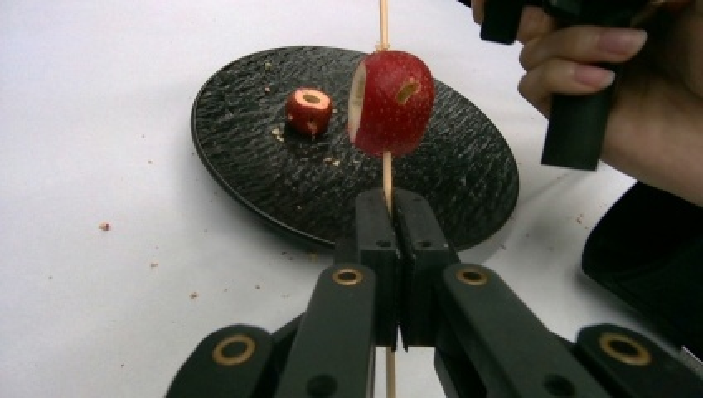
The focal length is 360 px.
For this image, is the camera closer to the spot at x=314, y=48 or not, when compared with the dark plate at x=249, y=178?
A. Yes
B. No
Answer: B.
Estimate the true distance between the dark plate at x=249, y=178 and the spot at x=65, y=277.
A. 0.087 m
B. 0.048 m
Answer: A.
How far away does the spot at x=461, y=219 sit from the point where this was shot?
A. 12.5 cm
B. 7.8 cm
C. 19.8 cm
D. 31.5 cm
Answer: C.
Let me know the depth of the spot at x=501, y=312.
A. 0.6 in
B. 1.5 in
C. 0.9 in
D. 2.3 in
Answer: D.
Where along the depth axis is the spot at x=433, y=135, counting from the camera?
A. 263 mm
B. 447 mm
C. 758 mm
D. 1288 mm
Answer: A.
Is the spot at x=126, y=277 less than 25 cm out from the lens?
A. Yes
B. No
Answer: A.
